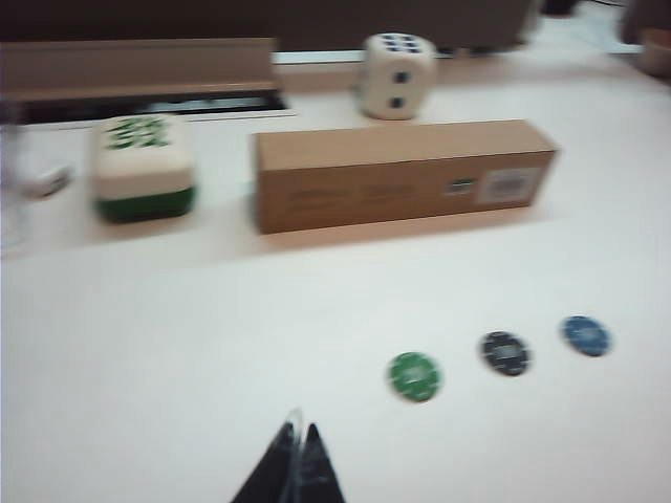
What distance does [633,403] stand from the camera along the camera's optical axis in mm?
344

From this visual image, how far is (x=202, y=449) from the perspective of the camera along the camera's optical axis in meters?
0.295

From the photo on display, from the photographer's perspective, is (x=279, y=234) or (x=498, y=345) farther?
(x=279, y=234)

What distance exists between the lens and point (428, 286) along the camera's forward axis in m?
0.409

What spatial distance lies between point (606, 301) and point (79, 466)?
1.362 ft

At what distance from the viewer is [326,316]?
37.6cm

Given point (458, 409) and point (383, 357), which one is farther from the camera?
point (383, 357)

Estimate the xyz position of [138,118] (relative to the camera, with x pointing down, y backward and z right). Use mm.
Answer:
(-124, -444, -191)

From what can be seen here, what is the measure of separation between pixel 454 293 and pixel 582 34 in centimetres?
81.4

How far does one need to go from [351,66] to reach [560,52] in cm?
40.3

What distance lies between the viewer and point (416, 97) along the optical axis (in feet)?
1.981

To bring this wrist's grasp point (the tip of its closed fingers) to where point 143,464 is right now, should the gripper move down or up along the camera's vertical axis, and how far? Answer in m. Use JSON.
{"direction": "down", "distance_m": 0.088}

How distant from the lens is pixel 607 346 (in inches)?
14.91

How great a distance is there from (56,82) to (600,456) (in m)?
0.686

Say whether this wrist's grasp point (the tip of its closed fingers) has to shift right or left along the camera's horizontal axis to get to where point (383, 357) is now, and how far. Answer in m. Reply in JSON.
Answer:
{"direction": "right", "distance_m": 0.038}

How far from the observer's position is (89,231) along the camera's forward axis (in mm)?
421

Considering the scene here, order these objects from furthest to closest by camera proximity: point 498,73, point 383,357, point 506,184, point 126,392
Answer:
point 498,73
point 506,184
point 383,357
point 126,392

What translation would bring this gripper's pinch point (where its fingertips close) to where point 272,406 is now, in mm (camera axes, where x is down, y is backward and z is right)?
(64, -223, -39)

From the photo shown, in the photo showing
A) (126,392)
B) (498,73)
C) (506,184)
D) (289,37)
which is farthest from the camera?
(498,73)

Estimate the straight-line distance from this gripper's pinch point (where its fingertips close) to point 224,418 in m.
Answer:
0.235

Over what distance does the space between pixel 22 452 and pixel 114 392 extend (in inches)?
2.30

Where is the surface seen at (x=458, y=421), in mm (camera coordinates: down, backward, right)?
(114, -322, 77)

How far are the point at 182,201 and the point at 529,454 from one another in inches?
13.57

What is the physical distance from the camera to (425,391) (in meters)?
0.334

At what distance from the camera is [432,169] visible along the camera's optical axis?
44.0 cm

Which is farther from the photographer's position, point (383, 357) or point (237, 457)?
point (383, 357)

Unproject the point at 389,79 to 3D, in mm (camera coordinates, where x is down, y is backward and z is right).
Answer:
(-213, -583, 55)
